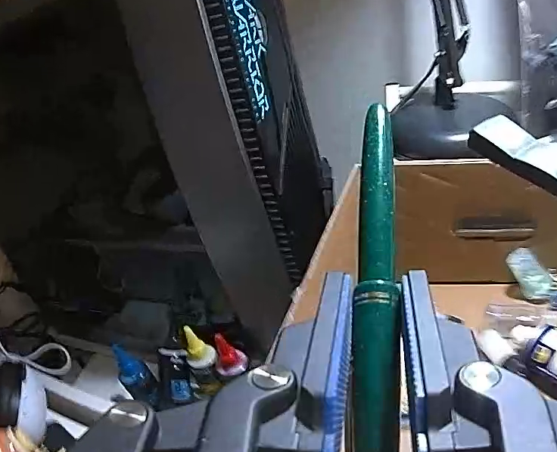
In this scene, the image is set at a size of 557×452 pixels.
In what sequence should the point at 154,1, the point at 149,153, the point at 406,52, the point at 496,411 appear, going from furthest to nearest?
the point at 406,52 > the point at 149,153 > the point at 154,1 > the point at 496,411

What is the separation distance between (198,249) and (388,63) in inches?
12.87

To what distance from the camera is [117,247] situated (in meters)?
0.55

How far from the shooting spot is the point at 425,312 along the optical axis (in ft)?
0.33

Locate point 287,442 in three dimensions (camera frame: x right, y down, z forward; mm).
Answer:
(0, 37, 74)

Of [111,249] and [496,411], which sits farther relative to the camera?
[111,249]

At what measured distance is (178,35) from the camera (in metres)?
0.35

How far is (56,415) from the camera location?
18.37 inches

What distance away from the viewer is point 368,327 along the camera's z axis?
11.4 cm

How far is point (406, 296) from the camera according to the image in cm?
11.0

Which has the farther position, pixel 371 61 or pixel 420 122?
pixel 371 61

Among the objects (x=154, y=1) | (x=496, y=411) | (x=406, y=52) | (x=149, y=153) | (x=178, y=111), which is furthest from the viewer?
(x=406, y=52)

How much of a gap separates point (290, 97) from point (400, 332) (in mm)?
408

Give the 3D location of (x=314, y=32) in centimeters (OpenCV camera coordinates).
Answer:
(4.0, -24.5, 55.9)

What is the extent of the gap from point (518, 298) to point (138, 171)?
16.06 inches

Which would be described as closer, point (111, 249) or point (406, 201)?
point (406, 201)

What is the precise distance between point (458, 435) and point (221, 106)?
1.144 feet

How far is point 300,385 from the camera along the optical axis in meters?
0.08

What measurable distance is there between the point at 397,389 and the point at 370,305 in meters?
0.02

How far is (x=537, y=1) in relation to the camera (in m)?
0.36

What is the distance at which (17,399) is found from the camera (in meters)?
0.40

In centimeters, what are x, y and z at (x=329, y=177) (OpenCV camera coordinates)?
(5.8, -5.5, 52.6)

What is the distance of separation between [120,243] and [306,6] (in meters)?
0.37
